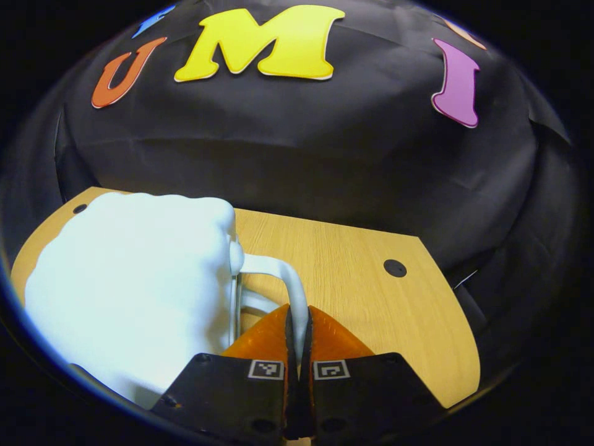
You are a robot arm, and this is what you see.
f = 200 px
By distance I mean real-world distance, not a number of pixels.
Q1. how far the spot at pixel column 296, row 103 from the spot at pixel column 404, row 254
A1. 17.5 in.

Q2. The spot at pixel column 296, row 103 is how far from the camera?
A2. 11.9 in.

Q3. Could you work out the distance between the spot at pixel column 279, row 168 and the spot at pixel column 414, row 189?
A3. 12.0 in.

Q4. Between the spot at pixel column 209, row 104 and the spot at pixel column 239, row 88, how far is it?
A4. 2.9 in.

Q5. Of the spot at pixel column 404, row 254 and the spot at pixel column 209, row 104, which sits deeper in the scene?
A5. The spot at pixel column 404, row 254.

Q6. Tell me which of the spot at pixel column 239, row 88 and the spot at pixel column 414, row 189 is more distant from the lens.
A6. The spot at pixel column 414, row 189.

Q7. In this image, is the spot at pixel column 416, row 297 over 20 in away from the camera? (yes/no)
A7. No.

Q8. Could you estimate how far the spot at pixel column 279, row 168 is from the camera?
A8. 15.3 in.

